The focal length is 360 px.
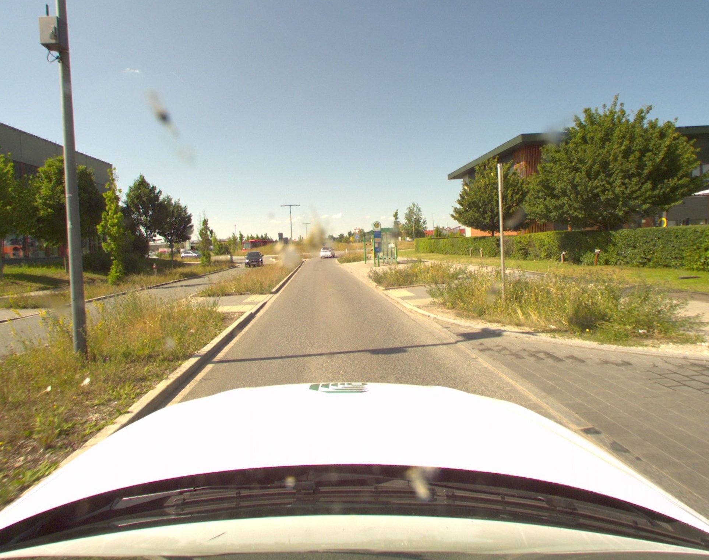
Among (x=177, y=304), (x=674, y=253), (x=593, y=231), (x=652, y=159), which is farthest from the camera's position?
(x=593, y=231)

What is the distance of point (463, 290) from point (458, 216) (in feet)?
62.9

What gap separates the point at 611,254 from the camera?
14.4 m

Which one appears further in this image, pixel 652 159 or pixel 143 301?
pixel 652 159

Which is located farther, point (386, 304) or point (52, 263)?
point (52, 263)

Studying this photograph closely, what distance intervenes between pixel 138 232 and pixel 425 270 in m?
31.0

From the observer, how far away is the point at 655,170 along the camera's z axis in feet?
44.3

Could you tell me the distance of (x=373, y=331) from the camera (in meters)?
6.63

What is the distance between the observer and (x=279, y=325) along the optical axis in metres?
7.24

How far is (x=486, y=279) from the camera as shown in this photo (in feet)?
27.2

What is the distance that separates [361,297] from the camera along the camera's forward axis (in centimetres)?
1123

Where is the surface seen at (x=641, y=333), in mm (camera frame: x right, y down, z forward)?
(4215, 754, 5646)

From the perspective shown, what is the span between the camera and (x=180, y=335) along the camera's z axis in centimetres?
535

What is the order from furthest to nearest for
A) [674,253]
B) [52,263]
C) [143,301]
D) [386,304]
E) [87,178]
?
[52,263]
[87,178]
[674,253]
[386,304]
[143,301]

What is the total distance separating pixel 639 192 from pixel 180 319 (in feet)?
48.8

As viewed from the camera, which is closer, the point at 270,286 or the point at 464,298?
the point at 464,298

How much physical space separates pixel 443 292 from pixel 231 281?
858 centimetres

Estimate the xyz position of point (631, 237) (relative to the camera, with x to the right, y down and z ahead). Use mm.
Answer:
(9955, -1566, 13468)

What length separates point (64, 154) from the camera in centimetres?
420

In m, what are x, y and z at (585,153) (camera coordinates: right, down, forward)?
(8.68, -4.73, 13.69)

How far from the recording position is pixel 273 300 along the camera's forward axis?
10.9m

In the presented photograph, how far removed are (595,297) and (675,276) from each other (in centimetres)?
611

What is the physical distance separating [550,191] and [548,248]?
12.1 feet
